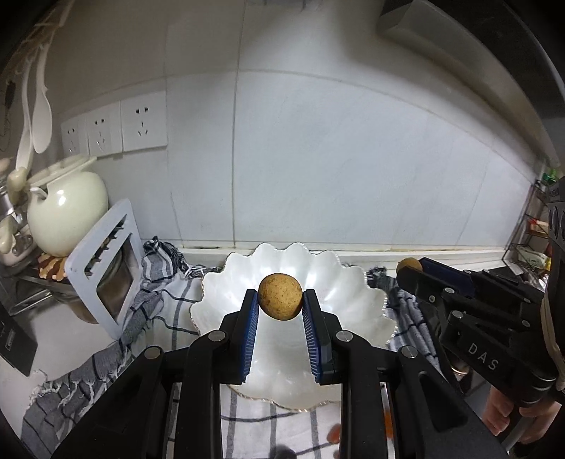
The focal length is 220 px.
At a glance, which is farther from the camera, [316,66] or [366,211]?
[366,211]

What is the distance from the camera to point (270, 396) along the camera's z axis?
0.630 ft

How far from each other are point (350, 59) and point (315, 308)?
1.124ft

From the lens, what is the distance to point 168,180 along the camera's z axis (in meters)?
0.321

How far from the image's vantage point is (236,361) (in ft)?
0.220

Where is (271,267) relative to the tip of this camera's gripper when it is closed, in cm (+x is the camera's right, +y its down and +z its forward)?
(-1.5, 1.4, 25.2)

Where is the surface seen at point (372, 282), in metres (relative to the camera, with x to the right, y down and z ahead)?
(0.182, 0.086, 0.397)

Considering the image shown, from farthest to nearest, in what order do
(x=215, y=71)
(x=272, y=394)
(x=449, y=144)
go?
(x=449, y=144), (x=215, y=71), (x=272, y=394)

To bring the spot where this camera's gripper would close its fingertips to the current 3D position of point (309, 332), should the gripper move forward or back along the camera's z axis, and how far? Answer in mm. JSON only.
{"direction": "back", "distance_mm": 41}

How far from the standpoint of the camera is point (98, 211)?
0.236 m

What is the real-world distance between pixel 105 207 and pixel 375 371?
0.377 meters

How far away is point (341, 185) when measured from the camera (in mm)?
356

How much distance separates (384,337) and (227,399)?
0.228 metres

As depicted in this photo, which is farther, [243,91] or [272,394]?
[243,91]

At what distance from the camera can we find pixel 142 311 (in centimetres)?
28.6

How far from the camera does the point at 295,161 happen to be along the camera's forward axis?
32.7 centimetres

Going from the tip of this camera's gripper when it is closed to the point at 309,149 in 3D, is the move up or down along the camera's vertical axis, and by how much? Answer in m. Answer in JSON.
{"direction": "up", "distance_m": 0.176}

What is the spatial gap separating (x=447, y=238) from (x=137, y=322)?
0.710m

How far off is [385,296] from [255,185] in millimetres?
272

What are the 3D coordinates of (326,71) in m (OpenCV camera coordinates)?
(0.068, -0.247, 0.243)

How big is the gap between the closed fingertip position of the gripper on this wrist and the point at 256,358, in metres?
0.194

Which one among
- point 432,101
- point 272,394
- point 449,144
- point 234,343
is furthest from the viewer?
point 449,144

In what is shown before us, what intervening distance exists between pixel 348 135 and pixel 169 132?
280mm

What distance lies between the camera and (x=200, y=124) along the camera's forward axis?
10.88 inches

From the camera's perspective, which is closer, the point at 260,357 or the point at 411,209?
the point at 260,357

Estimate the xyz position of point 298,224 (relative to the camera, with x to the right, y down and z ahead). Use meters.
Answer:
(0.033, -0.029, 0.394)

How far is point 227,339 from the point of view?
7.4 centimetres
